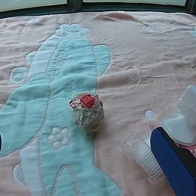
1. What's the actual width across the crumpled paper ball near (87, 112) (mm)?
47 mm
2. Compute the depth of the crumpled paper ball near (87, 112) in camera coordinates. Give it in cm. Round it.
27 cm
